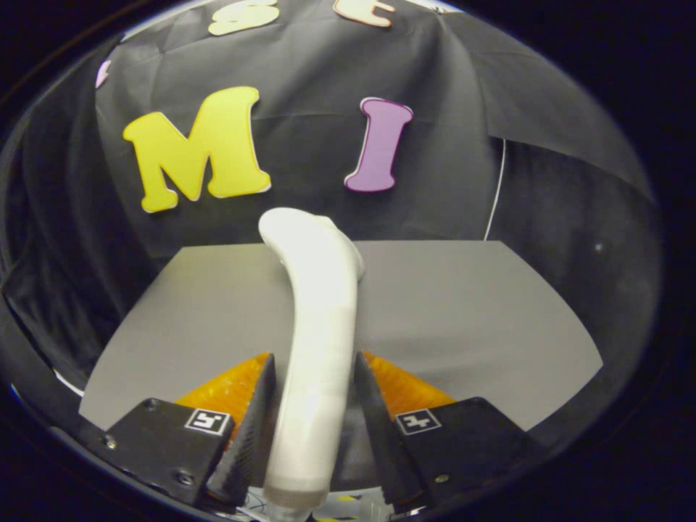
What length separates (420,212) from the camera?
697 mm

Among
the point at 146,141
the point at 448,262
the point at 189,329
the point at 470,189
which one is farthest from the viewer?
the point at 470,189

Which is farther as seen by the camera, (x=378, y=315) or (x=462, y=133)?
(x=462, y=133)

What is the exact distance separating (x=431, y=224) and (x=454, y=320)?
0.593m

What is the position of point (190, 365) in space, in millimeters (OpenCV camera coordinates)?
(-114, 90, 126)

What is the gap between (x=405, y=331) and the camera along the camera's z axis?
7.03 inches

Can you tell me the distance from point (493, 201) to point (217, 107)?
0.837 m

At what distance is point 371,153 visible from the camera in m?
0.561

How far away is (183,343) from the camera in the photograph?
0.144m

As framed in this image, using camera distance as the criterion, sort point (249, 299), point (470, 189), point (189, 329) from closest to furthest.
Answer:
point (189, 329), point (249, 299), point (470, 189)

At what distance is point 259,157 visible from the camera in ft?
1.527

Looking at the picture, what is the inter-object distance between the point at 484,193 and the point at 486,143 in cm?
18.8

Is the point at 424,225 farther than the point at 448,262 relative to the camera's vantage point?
Yes

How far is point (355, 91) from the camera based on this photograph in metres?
0.431

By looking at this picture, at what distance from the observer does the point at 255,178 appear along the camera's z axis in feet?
1.593

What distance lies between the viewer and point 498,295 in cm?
21.9

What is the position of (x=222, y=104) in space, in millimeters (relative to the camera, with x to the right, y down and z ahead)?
(-260, -406, 344)

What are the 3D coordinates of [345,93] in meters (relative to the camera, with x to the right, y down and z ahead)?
(0.013, -0.472, 0.429)

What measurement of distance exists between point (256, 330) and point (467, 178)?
723 millimetres

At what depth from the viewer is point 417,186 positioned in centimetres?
64.6

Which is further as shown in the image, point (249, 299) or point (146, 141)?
point (146, 141)

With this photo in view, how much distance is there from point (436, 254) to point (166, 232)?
0.646 meters

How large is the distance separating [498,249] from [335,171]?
0.438 meters
